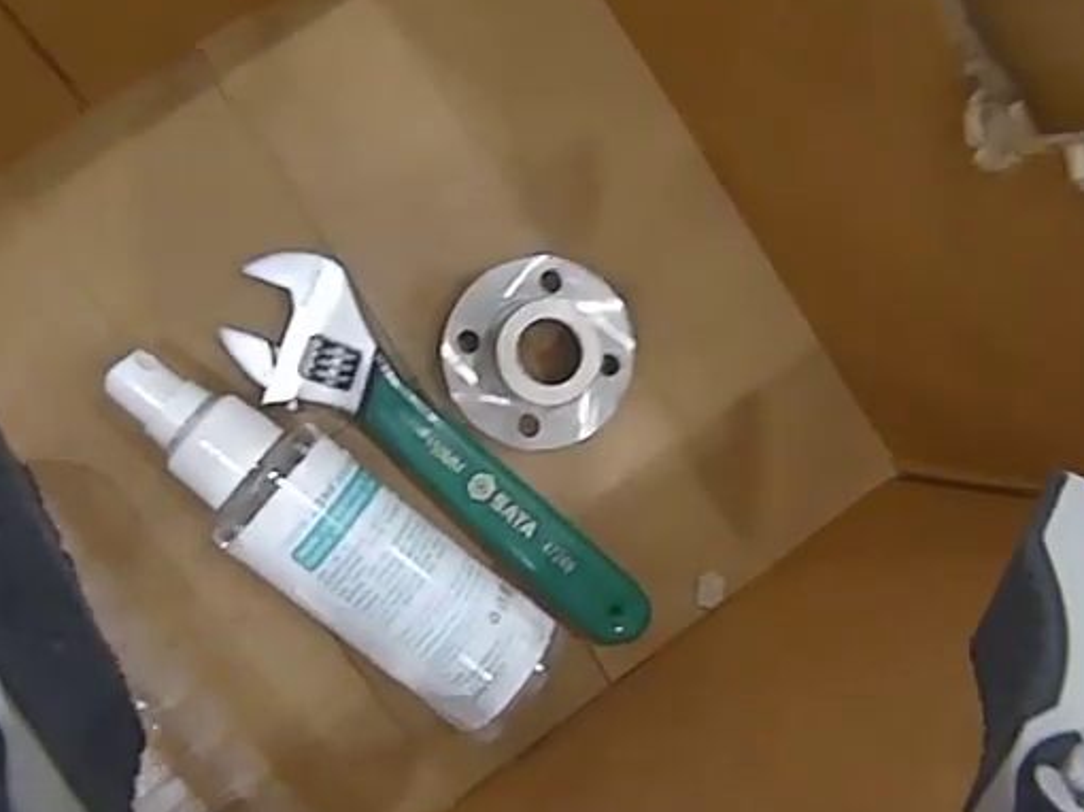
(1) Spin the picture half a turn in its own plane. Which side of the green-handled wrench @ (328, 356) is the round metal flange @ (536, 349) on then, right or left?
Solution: left
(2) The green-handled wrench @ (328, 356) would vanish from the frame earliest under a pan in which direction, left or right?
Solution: right
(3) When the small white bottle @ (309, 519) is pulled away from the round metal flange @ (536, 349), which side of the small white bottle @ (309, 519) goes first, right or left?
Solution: left
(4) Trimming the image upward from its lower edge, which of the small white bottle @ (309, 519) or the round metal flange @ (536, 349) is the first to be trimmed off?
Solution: the small white bottle
